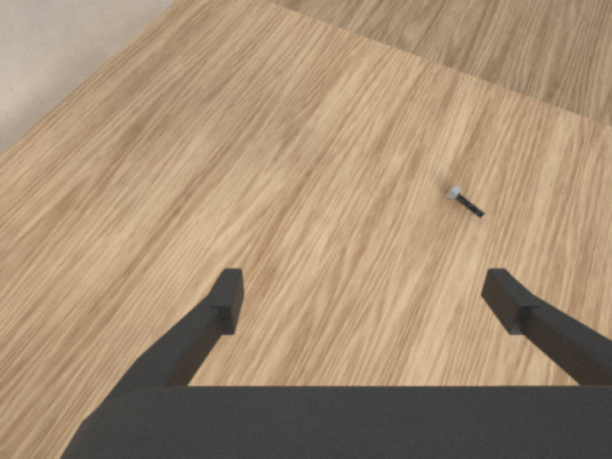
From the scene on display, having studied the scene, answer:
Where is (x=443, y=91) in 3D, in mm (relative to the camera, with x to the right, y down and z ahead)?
(110, -111, 283)

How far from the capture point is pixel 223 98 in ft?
0.902

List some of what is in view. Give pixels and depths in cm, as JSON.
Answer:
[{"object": "bolt", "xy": [463, 201], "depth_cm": 23.2}]

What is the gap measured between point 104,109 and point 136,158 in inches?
2.21

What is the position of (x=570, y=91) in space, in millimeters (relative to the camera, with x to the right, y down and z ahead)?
(909, -474, 1211)

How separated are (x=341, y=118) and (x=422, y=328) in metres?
0.161

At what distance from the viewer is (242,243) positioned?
22.3cm

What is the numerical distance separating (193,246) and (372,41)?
0.763 ft

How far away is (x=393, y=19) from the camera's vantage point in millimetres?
1354

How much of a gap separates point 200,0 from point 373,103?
0.195m

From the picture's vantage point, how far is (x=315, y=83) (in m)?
0.284

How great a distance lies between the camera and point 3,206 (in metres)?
0.231

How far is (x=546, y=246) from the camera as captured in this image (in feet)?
0.743

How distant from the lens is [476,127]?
10.54 inches

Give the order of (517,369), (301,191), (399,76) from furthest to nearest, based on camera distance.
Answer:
(399,76), (301,191), (517,369)

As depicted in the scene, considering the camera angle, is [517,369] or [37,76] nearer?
[517,369]

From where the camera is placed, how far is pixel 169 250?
0.722ft

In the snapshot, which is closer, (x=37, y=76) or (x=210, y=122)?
(x=210, y=122)
